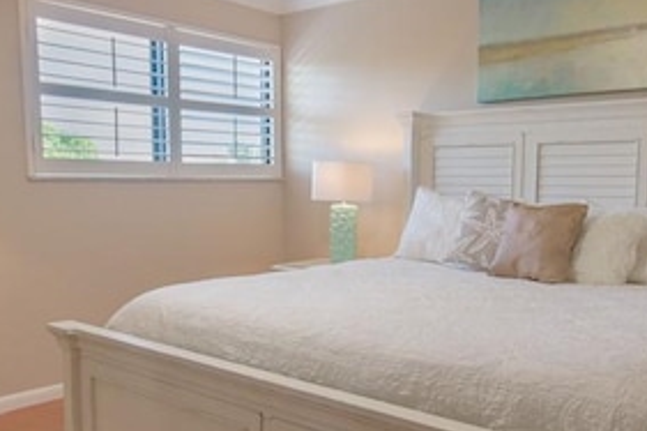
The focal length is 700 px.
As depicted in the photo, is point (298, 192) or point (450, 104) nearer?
point (450, 104)

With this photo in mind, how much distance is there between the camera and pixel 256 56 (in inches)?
189

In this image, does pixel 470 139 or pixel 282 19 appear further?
pixel 282 19

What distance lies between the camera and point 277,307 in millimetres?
2241

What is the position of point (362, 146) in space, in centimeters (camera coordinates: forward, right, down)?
(449, 26, -43)

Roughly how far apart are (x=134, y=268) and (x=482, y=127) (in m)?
2.14

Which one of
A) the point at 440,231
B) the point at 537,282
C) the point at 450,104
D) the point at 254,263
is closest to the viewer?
the point at 537,282

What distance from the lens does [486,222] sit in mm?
3098

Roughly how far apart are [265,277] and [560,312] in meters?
1.25

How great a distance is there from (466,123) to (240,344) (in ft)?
7.42

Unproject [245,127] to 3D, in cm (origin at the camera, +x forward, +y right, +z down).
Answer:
(475, -51, -57)

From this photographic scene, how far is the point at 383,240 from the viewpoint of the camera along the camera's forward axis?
4.36 m

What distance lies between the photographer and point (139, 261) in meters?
4.14

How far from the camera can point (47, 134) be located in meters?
3.77

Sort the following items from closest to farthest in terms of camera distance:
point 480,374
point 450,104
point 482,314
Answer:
point 480,374 → point 482,314 → point 450,104

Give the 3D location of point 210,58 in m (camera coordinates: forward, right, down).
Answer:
(4.51, -0.70, -0.97)

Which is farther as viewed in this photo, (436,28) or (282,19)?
(282,19)

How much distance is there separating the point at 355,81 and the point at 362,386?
3026 millimetres

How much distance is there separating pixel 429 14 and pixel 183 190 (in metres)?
1.80

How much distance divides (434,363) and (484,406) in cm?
18

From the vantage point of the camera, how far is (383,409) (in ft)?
5.35

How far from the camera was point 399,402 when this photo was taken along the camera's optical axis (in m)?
1.69

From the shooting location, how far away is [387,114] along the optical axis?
172 inches
